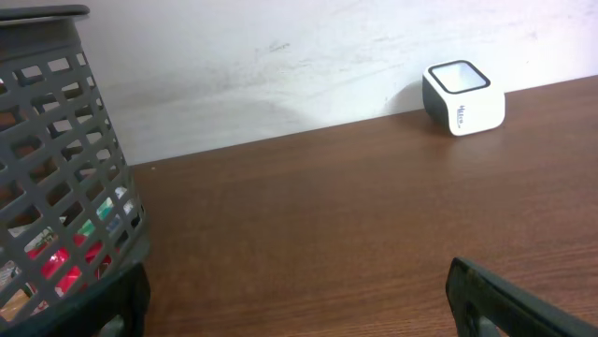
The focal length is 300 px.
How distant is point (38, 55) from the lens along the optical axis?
251 mm

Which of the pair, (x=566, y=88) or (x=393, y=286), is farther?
(x=566, y=88)

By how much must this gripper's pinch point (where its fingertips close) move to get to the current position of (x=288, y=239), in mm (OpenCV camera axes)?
(-14, 50, 271)

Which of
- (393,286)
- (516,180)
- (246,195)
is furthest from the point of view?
(246,195)

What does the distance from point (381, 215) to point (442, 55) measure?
36.8 centimetres

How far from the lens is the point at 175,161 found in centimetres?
64.3

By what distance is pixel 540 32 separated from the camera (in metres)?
0.540

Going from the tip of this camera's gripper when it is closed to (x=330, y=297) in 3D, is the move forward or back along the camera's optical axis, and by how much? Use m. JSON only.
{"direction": "forward", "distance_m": 0.191}

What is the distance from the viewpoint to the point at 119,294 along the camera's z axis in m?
0.079

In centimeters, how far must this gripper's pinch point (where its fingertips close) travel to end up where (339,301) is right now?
20.8

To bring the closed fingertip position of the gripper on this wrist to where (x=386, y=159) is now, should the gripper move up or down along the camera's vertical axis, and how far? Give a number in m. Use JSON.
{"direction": "up", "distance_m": 0.049}

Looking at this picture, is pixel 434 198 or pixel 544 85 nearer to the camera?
pixel 434 198

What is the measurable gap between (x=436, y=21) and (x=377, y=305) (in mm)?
496

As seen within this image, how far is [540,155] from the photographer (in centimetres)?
40.3

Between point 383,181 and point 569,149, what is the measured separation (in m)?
0.248

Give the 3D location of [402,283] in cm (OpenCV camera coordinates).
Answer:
(9.5, 10.6, 28.3)

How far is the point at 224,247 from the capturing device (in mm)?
376

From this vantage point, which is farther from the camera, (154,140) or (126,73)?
(154,140)

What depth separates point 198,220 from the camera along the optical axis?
0.438m

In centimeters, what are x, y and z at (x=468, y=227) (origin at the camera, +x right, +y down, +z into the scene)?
(18.0, 6.3, 32.3)

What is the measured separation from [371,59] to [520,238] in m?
0.393

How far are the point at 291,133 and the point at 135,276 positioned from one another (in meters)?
0.564

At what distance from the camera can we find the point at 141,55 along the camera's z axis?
22.39 inches

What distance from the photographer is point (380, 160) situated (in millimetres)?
478

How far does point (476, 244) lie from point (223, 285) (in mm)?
265

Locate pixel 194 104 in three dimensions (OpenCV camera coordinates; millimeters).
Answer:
(-213, -131, 611)

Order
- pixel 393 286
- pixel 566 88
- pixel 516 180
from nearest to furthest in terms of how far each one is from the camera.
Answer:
pixel 393 286 → pixel 516 180 → pixel 566 88
